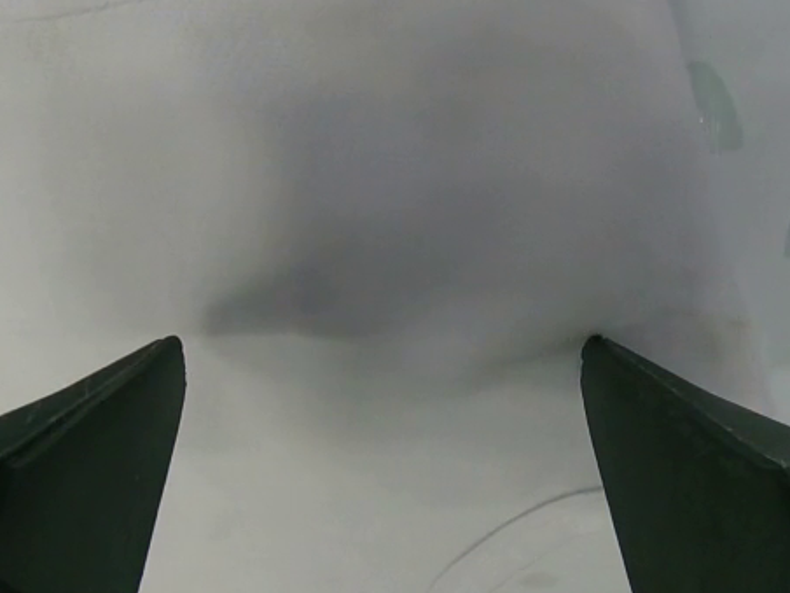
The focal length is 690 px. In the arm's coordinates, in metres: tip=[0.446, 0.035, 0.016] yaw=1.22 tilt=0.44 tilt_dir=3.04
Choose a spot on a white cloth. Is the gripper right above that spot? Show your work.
White cloth: pixel (77, 39)
Spot straight below the gripper: (385, 340)
Offset right in the picture ≈ -0.059 m
Offset up in the picture ≈ 0.065 m
Picture right, in the arm's axes = (cos(yaw), sin(yaw)) = (cos(1.22), sin(1.22)) = (0.344, 0.939)
Picture up, in the arm's axes = (-sin(yaw), cos(yaw)) = (-0.939, 0.344)
Move = offset right × picture right + offset up × picture up = -0.059 × (0.344, 0.939) + 0.065 × (-0.939, 0.344) = (-0.081, -0.033) m
Goal = tip + move = (0.446, 0.035) + (-0.081, -0.033) = (0.365, 0.002) m
Length of the move = √((-0.081)² + (-0.033)²) = 0.087 m
Lined up (within 0.02 m)? 0.087 ≥ 0.02, so no
